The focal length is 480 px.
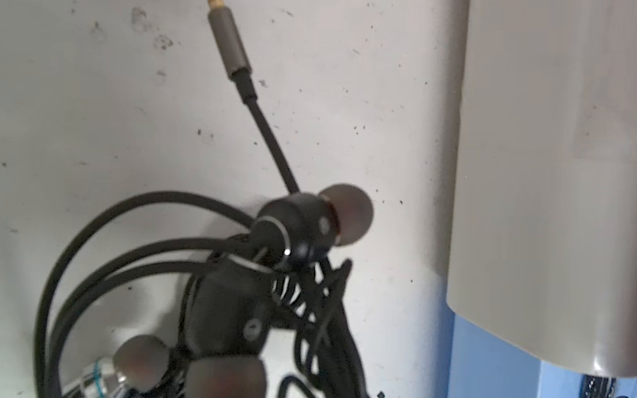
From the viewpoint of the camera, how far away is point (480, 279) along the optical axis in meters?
0.156

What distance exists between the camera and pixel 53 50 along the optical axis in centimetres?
11.6

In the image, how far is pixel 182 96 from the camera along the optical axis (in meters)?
0.131

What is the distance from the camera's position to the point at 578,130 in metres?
0.122

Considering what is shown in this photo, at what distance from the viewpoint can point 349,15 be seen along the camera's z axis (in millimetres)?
151

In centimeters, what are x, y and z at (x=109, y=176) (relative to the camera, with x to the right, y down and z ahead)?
(-5.2, -0.6, 12.6)

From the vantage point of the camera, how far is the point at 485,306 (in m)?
0.154

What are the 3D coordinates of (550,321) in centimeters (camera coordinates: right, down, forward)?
(6.6, 3.2, 13.3)

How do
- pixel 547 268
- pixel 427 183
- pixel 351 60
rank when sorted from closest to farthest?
pixel 547 268, pixel 351 60, pixel 427 183

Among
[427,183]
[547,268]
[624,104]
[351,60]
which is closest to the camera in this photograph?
[624,104]

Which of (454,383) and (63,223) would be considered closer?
(63,223)

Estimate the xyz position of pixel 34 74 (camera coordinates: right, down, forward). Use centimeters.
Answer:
(-6.4, -2.7, 11.5)

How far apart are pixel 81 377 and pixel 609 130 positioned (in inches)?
5.67

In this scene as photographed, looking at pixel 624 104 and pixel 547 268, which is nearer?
pixel 624 104

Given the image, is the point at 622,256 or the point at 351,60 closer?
the point at 622,256

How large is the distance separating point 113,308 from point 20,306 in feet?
0.066

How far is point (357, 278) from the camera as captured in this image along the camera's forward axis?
16.9 centimetres

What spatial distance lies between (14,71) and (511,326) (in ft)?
0.475

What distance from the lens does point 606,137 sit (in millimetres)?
116

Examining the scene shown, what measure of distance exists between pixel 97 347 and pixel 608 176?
136 millimetres

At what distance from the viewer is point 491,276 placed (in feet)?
0.498

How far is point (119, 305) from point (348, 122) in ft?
0.271

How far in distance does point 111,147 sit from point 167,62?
0.080 feet
